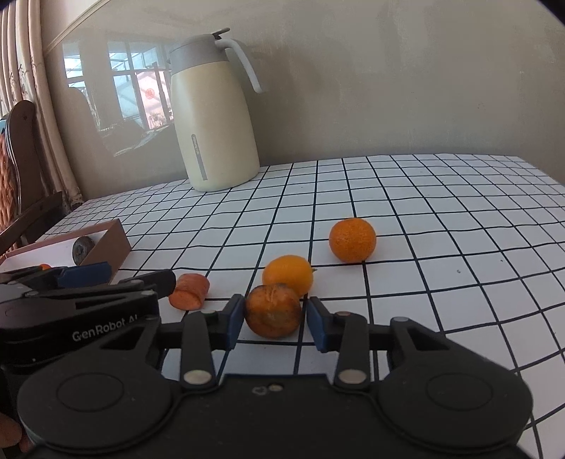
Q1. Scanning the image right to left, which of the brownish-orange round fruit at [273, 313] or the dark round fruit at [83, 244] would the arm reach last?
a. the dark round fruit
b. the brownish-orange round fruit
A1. a

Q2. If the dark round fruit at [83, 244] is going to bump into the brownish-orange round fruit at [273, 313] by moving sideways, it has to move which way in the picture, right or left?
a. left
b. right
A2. b

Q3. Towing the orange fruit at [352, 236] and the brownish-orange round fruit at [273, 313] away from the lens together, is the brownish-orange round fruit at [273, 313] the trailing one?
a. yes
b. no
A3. a

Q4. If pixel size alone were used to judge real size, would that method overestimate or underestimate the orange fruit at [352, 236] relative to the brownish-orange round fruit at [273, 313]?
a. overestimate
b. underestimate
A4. b

